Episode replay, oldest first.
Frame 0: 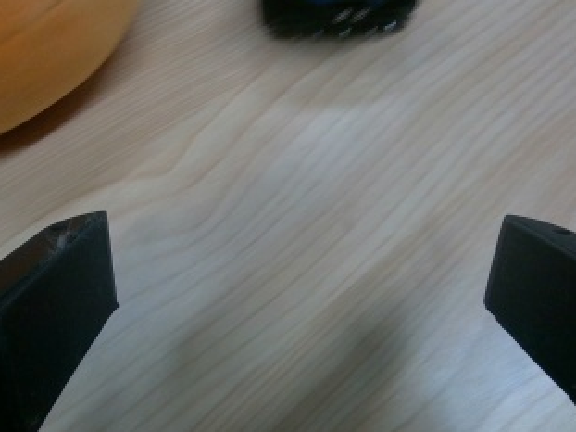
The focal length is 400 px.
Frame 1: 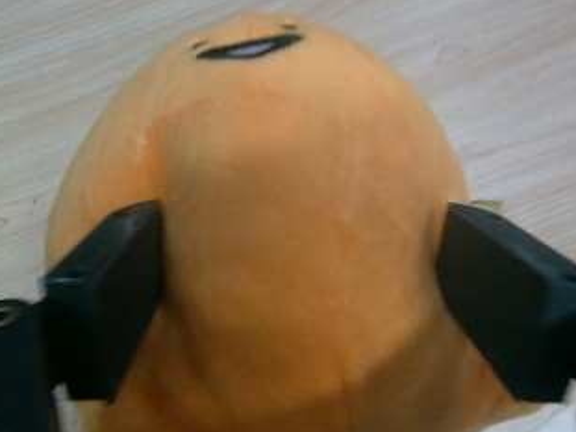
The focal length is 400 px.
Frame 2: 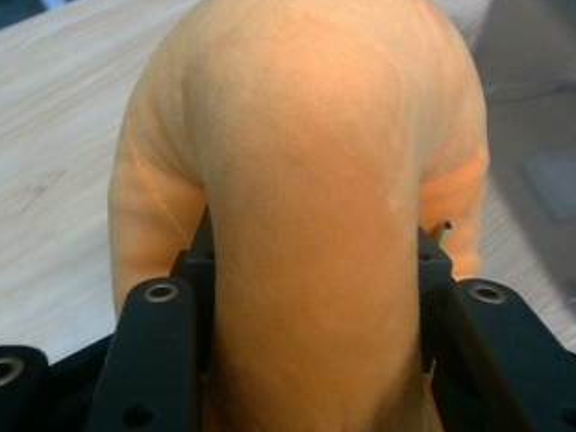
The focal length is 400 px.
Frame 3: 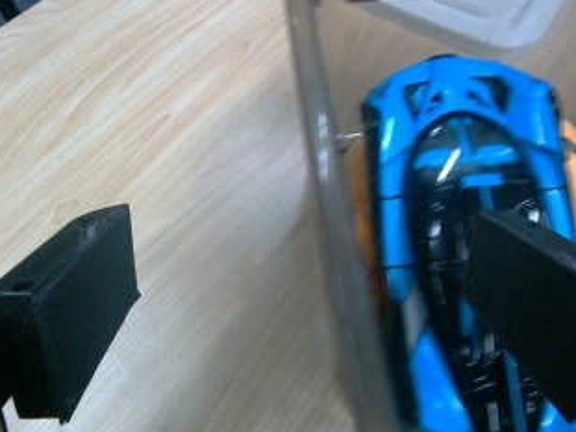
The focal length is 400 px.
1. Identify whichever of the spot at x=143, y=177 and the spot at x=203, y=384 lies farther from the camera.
The spot at x=143, y=177
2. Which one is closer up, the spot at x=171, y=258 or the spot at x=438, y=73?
The spot at x=438, y=73
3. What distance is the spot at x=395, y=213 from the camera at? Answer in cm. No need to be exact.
17 centimetres
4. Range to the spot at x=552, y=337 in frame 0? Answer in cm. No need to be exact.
8 centimetres
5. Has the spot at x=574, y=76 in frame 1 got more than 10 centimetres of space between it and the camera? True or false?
True
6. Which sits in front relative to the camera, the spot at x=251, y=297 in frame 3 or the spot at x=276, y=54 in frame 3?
The spot at x=251, y=297 in frame 3
